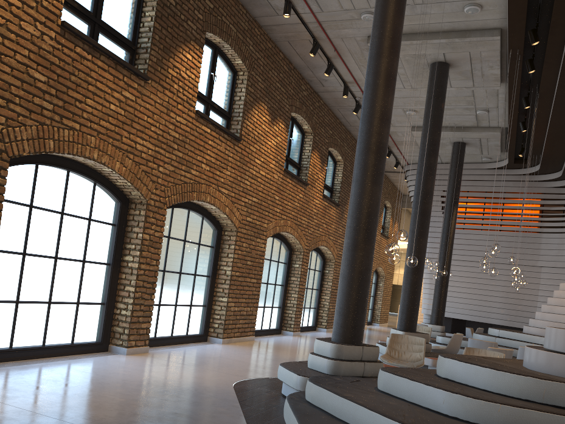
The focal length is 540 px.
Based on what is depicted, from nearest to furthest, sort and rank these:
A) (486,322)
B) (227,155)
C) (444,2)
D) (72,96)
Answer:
1. (72,96)
2. (444,2)
3. (227,155)
4. (486,322)

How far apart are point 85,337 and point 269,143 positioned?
5782mm

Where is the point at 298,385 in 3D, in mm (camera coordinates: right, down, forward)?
(179, 1882, 5657)

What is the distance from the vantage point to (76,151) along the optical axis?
6.46 metres

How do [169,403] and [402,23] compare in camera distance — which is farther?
[402,23]

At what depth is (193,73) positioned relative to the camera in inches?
342

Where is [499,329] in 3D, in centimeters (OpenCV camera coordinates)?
(509, 275, 1240)

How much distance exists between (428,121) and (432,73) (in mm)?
969

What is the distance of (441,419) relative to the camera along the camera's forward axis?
3484 mm

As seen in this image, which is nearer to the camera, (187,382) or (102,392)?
(102,392)

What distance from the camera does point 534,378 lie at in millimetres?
3583

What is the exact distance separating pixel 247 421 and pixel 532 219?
14828 millimetres

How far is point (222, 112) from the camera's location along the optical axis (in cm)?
1003

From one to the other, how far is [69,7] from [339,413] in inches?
222

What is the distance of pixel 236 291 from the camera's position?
1047cm

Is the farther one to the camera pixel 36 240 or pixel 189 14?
pixel 189 14

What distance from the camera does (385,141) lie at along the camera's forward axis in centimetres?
652

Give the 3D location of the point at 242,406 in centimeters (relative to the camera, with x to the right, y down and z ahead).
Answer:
(-41, 201, 540)

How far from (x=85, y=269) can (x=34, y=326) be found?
1046 millimetres

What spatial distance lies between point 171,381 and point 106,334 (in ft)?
6.27

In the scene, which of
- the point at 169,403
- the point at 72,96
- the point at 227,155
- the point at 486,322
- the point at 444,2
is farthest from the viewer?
the point at 486,322

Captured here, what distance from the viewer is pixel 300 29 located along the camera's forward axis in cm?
1064

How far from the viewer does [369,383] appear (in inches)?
179
